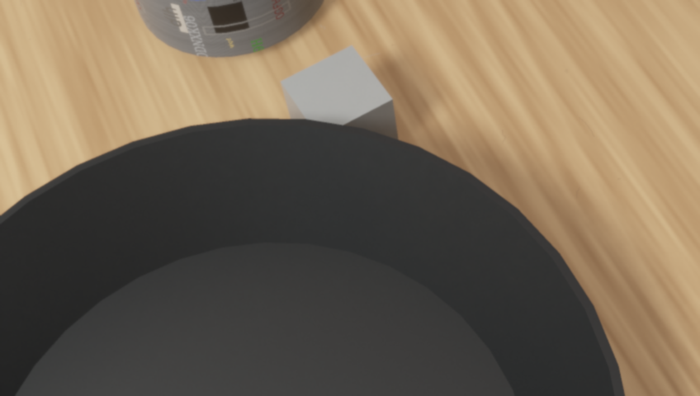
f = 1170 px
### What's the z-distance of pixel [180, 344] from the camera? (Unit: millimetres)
415

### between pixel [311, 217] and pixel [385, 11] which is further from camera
pixel [385, 11]

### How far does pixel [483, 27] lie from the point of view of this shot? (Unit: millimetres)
481

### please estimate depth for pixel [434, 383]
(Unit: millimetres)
396

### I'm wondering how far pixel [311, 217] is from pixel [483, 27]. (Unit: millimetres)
117

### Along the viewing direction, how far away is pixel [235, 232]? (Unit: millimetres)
432

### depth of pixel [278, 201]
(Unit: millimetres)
425

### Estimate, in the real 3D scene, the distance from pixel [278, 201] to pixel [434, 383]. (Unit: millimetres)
87

